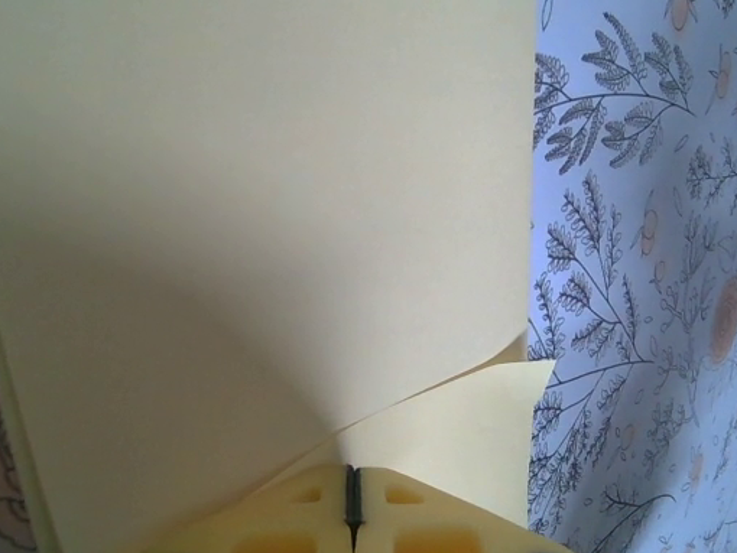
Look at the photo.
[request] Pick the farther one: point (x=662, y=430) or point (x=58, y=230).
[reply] point (x=662, y=430)
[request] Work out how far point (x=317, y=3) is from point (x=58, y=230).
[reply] 4.6 centimetres
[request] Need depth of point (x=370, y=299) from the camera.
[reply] 9.4 centimetres
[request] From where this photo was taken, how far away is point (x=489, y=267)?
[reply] 11.7 centimetres
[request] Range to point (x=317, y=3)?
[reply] 7.8 centimetres
